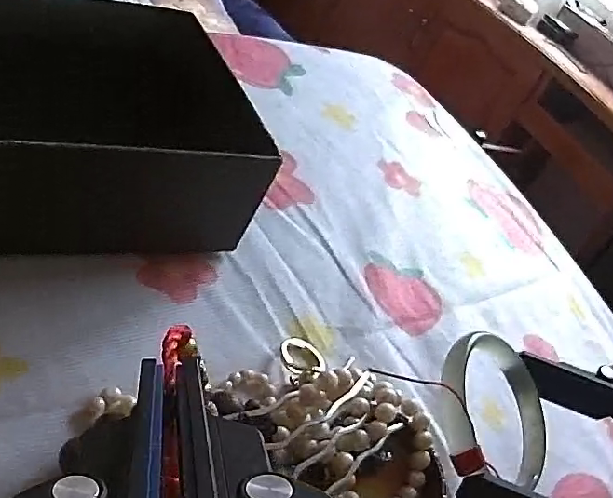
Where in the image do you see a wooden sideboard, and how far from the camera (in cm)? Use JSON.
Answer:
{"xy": [496, 20], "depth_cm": 134.3}

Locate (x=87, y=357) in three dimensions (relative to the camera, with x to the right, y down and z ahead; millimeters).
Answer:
(-76, 39, 190)

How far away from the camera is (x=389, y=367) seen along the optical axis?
0.848 ft

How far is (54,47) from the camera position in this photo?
259 millimetres

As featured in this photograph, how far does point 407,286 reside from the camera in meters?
0.305

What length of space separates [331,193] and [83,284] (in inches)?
6.47

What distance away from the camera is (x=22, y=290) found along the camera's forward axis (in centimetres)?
19.4

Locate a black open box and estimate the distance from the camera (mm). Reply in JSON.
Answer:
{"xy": [96, 120], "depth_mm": 273}

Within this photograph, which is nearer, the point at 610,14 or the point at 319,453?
the point at 319,453

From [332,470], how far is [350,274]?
0.121 m

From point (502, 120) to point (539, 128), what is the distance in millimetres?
108

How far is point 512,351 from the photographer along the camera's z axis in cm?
23.3

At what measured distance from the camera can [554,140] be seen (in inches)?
51.05

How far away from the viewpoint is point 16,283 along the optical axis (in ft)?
0.640

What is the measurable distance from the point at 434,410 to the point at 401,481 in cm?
4.9

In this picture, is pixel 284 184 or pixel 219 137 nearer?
pixel 219 137

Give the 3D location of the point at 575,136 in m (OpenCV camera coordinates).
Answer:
(0.670, -0.261, 1.276)

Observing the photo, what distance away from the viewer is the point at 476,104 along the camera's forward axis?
1.439 meters
